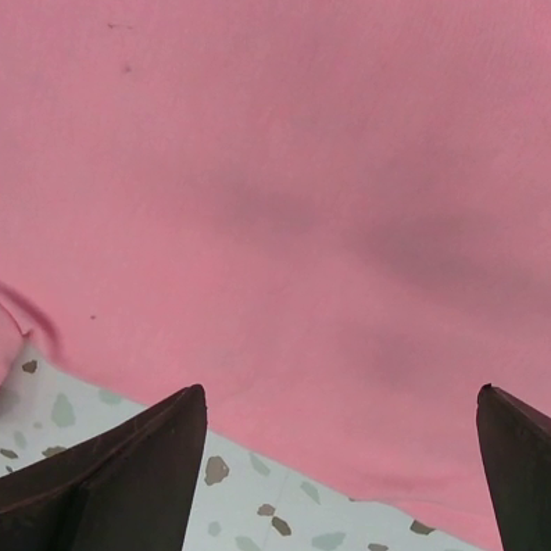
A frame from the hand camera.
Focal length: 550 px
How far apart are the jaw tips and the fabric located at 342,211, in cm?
8.4 centimeters
